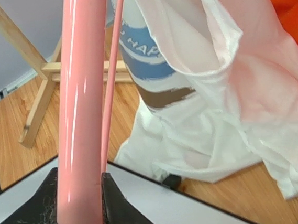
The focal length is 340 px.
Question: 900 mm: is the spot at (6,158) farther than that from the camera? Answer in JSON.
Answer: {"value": false}

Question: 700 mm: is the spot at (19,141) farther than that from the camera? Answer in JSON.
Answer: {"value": false}

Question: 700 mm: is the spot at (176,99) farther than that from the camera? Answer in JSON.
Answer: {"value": false}

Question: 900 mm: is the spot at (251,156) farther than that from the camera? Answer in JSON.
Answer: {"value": false}

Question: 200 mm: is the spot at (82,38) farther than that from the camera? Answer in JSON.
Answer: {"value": false}

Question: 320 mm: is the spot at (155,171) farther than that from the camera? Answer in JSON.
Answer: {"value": true}

